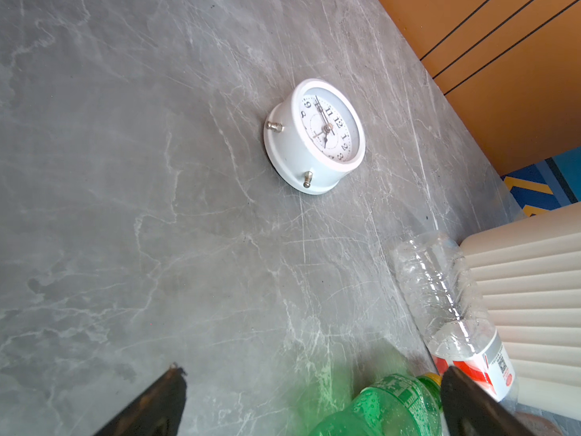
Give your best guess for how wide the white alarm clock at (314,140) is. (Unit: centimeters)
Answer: About 9.2 centimeters
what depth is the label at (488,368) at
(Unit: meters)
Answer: About 0.253 meters
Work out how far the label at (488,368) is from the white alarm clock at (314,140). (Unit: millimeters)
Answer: About 256 millimeters
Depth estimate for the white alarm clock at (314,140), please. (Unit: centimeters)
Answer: About 22.3 centimeters
